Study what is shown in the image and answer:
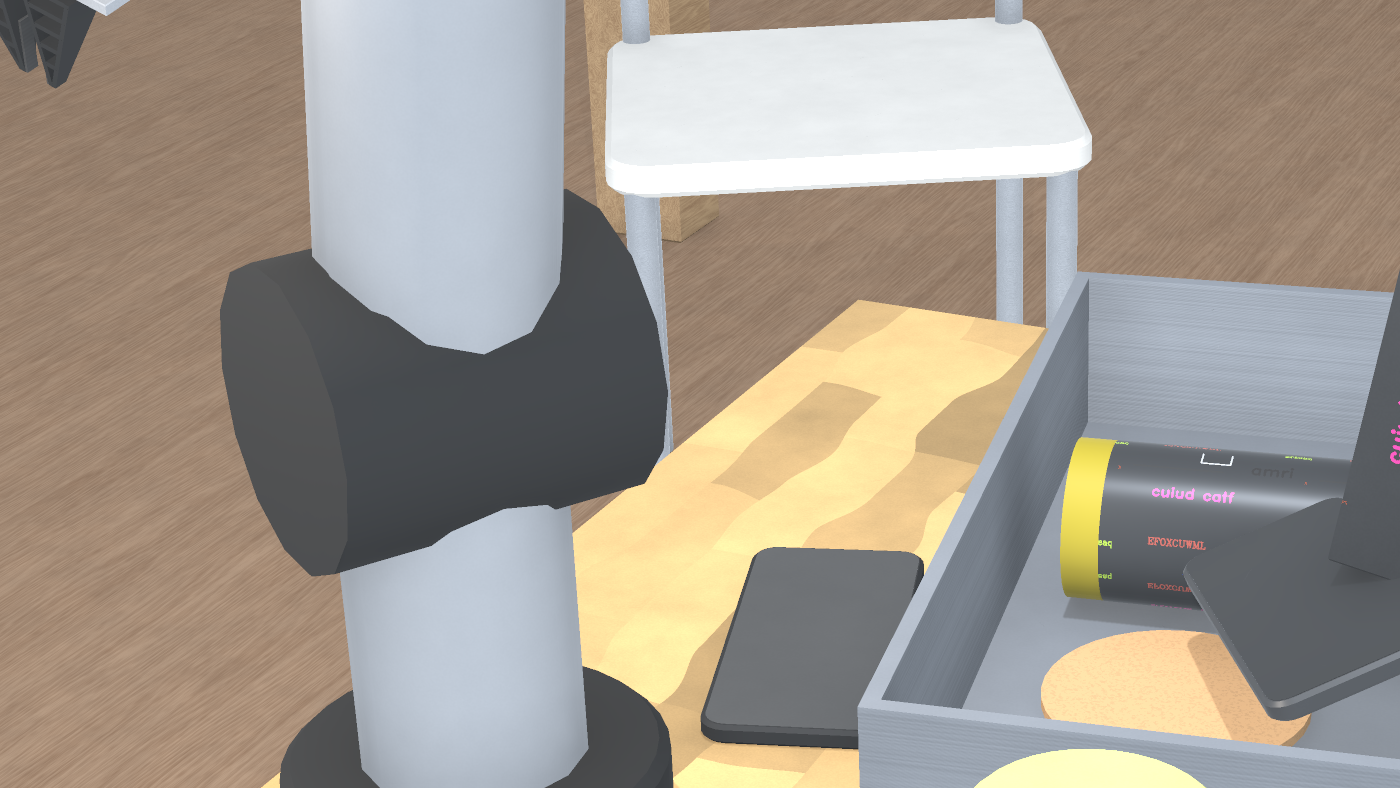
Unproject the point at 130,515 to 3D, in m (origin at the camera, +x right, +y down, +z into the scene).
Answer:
(-0.600, 0.128, 2.923)

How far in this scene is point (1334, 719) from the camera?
40.64 inches

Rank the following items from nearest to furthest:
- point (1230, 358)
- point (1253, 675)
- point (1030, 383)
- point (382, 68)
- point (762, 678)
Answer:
point (382, 68), point (1253, 675), point (762, 678), point (1030, 383), point (1230, 358)

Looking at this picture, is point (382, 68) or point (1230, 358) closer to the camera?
point (382, 68)

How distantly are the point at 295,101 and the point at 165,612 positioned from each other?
64.92 inches

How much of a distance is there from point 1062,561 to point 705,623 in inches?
5.81

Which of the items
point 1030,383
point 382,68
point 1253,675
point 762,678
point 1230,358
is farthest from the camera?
point 1230,358

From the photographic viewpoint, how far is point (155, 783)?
2.426 m

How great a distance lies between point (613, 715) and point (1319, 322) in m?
0.412

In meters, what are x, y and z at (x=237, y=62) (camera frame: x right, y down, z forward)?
(-0.739, -0.530, 4.432)

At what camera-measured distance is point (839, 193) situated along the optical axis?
3.732 m

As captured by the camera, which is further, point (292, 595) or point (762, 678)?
point (292, 595)

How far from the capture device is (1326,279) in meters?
3.367

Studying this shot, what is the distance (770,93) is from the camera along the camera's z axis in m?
2.642

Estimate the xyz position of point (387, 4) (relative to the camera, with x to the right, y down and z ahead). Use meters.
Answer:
(-0.091, -0.114, 0.812)

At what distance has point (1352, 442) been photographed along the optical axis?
4.096 feet

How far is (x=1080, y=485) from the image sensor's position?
109.3cm

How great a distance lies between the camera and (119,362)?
3.309 meters

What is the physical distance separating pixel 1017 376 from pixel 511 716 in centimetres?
47.7

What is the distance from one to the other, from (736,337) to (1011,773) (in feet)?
8.233

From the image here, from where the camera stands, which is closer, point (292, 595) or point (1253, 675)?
point (1253, 675)

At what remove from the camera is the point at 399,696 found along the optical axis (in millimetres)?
934

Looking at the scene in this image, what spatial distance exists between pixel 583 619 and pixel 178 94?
3.288 metres
